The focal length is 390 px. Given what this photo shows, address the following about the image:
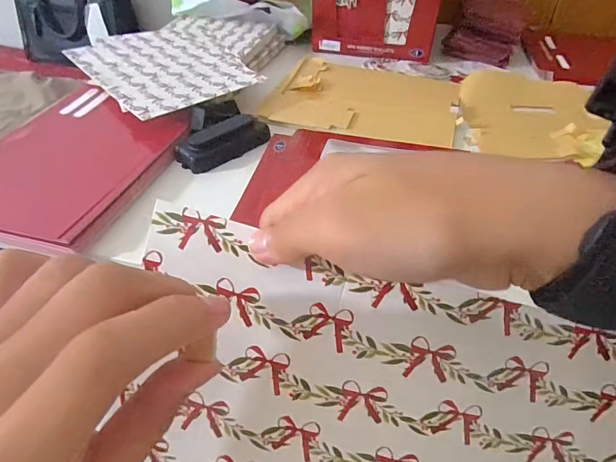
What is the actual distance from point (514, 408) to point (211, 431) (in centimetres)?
13.3

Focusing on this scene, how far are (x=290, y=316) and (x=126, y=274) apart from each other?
7.3 centimetres

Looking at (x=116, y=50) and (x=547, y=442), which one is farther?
(x=116, y=50)

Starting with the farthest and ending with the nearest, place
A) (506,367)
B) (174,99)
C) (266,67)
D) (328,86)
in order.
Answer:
(266,67)
(328,86)
(174,99)
(506,367)

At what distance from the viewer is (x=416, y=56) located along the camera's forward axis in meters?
0.644

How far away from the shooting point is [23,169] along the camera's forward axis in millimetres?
448

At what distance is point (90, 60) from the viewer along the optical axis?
22.05 inches

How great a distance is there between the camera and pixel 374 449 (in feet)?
0.555

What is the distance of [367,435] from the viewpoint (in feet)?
0.553

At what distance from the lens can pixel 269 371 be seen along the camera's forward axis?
6.67 inches

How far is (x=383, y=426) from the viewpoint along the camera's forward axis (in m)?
0.167

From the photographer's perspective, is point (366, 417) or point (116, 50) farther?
point (116, 50)

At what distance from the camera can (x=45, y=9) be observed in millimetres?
934

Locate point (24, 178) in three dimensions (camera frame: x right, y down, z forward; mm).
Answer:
(-308, -57, 448)

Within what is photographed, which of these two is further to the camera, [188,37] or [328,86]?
[188,37]

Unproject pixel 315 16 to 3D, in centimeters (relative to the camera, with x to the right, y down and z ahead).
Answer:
(1.3, -35.6, 65.1)

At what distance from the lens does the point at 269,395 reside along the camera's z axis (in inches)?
6.73

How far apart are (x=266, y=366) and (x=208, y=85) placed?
17.15 inches

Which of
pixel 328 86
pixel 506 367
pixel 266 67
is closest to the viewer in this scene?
pixel 506 367

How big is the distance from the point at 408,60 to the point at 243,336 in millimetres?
614

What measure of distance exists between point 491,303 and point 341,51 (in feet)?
2.021

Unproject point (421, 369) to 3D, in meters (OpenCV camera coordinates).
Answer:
(0.048, 0.058, 0.163)

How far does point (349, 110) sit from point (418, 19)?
0.742 feet
